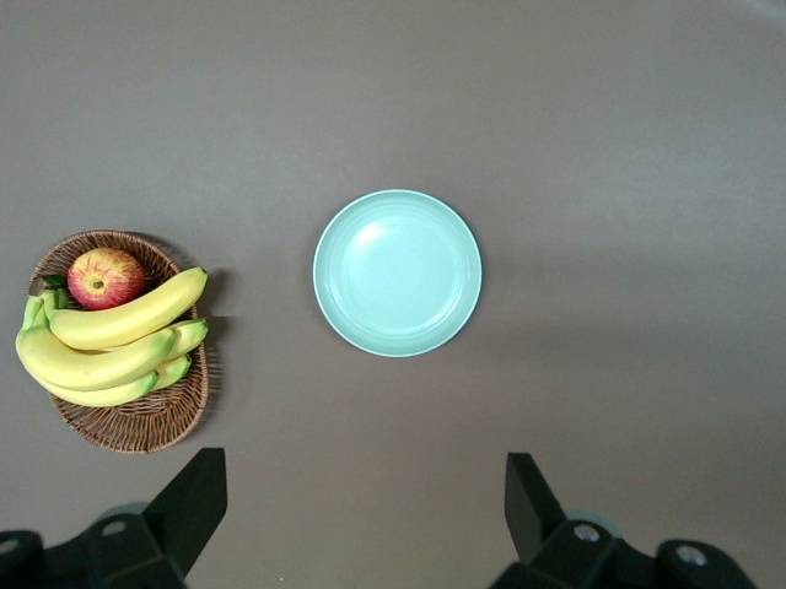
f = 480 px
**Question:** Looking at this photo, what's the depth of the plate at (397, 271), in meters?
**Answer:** 0.581m.

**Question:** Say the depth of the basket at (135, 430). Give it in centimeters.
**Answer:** 61.0cm.

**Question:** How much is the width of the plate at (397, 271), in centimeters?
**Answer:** 20.2cm.

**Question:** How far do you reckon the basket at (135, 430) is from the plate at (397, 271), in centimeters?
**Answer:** 39.5cm.

